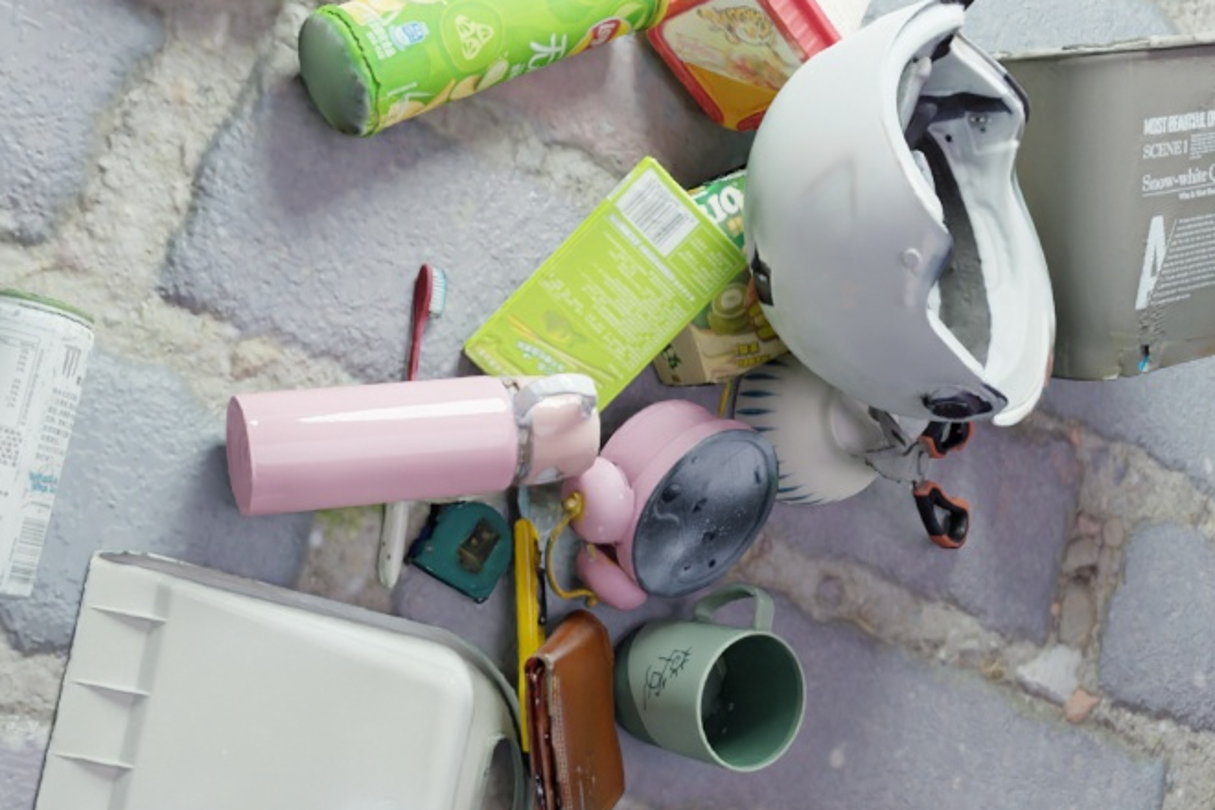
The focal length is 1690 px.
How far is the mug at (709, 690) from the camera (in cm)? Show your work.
Edge pixels: (613, 680), (805, 680)
Actual size across the line of sight ≈ 11.8 cm
Size in pixels = 805 − 613 = 192 px
Distance = focal length × actual size ÷ size in pixels = 1690 × 11.8 ÷ 192 = 103.9 cm
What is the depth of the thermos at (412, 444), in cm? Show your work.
Edge pixels: (226, 456), (600, 426)
Actual size across the line of sight ≈ 20.4 cm
Size in pixels = √((600 − 226)² + (456 − 426)²) = 375 px
Distance = focal length × actual size ÷ size in pixels = 1690 × 20.4 ÷ 375 = 91.9 cm
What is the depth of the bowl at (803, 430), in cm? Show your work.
Edge pixels: (775, 360), (851, 498)
Actual size across the line of sight ≈ 10.4 cm
Size in pixels = √((851 − 775)² + (498 − 360)²) = 158 px
Distance = focal length × actual size ÷ size in pixels = 1690 × 10.4 ÷ 158 = 111.2 cm
